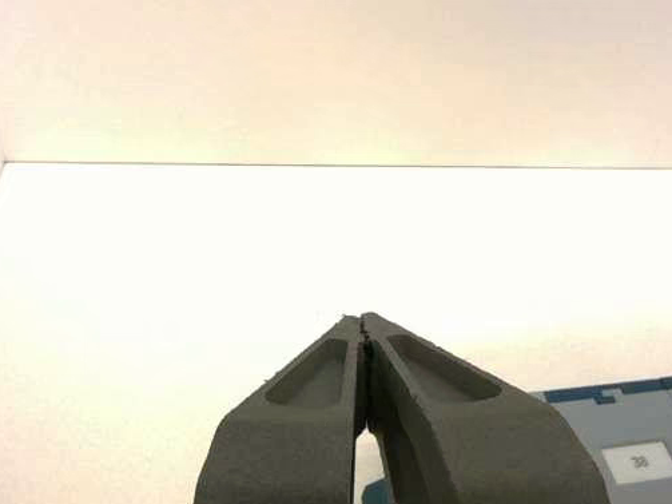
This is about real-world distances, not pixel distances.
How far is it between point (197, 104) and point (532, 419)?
57.6cm

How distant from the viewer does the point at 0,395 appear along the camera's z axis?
452 mm

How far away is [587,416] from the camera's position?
0.425m

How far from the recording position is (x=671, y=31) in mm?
594

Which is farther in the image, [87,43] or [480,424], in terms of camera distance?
[87,43]

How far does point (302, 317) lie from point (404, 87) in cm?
27.0

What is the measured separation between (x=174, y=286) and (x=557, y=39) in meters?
0.454

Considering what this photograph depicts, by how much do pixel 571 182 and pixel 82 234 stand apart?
546mm

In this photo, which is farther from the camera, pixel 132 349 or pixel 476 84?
pixel 476 84

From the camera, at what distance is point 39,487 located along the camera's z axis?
0.409 meters

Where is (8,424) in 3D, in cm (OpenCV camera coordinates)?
(-25.0, 13.2, 43.7)

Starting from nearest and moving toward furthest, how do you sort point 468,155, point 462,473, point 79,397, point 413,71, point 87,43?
point 462,473 → point 79,397 → point 87,43 → point 413,71 → point 468,155

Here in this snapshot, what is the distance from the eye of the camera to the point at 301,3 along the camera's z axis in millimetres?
535

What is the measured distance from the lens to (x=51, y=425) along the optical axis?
43.9 cm

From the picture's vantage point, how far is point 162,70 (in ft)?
1.867

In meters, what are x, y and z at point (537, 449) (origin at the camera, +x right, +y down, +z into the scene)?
(0.026, 0.026, 0.076)

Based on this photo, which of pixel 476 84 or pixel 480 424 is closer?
pixel 480 424

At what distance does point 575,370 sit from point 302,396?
474 millimetres

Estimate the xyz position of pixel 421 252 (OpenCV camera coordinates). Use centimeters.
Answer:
(8.6, 0.0, 58.8)

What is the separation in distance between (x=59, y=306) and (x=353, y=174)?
1.100ft

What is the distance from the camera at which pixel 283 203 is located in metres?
0.619

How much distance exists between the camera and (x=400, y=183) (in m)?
0.658

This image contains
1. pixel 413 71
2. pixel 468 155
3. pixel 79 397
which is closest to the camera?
pixel 79 397
